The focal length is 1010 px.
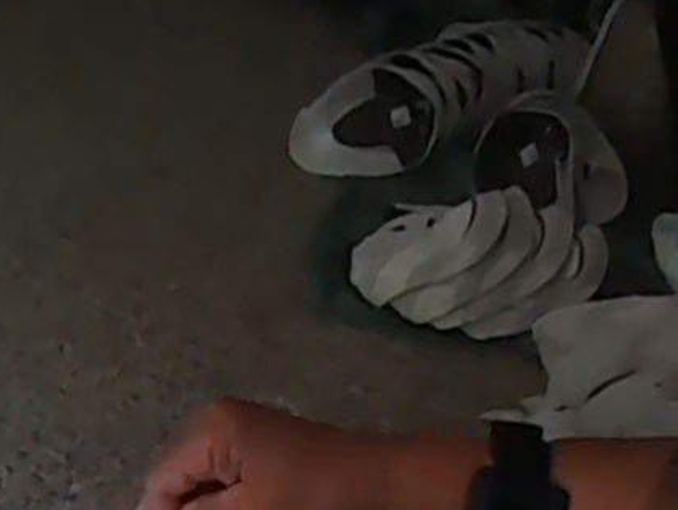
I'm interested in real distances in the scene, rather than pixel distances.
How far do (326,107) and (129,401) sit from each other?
23.21 inches

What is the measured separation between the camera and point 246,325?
1243mm

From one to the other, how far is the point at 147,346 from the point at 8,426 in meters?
0.198

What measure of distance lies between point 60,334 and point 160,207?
0.235 meters

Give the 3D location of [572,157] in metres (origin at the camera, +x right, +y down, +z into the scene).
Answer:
(0.303, -0.124, 1.431)

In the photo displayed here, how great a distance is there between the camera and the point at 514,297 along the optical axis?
124.6 cm

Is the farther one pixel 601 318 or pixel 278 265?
pixel 278 265

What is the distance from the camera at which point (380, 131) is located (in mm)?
1531

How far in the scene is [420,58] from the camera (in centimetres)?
152.2

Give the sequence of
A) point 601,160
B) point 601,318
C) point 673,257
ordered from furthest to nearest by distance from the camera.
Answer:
1. point 601,160
2. point 673,257
3. point 601,318

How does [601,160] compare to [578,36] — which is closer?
[601,160]

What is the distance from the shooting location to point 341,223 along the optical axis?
1352 millimetres

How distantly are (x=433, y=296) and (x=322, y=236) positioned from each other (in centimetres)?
17.9

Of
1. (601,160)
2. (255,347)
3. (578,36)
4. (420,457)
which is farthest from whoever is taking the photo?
(578,36)

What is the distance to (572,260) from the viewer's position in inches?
49.78

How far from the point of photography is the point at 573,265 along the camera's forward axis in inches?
49.99

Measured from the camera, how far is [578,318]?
2.716 feet

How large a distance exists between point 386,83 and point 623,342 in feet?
2.582

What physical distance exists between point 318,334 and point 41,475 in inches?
15.27

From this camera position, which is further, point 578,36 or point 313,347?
point 578,36

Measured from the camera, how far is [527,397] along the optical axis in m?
1.141

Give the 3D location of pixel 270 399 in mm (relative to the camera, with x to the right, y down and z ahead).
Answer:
(-79, 168, 1170)

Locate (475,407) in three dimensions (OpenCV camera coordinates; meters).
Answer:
(0.151, 0.172, 1.153)
